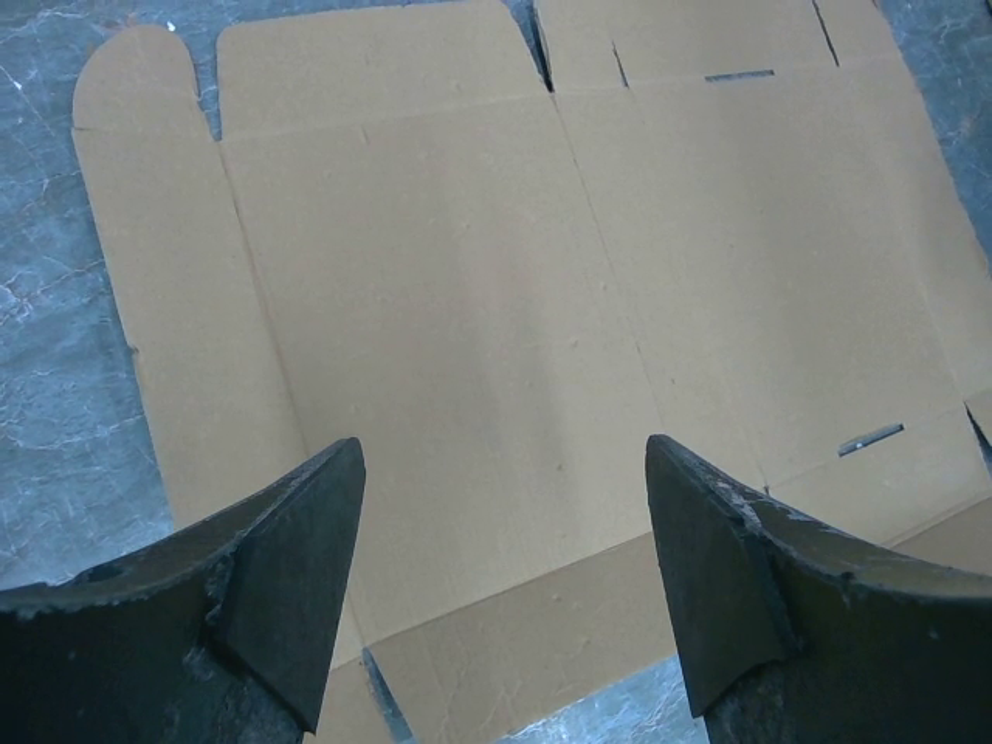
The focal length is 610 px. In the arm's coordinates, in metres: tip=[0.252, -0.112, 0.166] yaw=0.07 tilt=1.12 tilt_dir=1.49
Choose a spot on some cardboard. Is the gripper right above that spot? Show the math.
Cardboard: at (493, 278)
Where the gripper would land: (405, 478)
Offset right in the picture ≈ 0.043 m
Offset up in the picture ≈ 0.105 m
Picture right, in the arm's axes = (cos(yaw), sin(yaw)) = (cos(0.07), sin(0.07)) = (0.998, 0.070)
Picture up, in the arm's axes = (-sin(yaw), cos(yaw)) = (-0.070, 0.998)
Move = offset right * picture right + offset up * picture up = 0.043 * (0.998, 0.070) + 0.105 * (-0.070, 0.998) = (0.036, 0.108) m
Target = tip + move = (0.252, -0.112) + (0.036, 0.108) = (0.288, -0.004) m
Length of the move = sqrt(0.036^2 + 0.108^2) = 0.114 m
Lined up (within 0.02 m)? 0.114 >= 0.02, so no
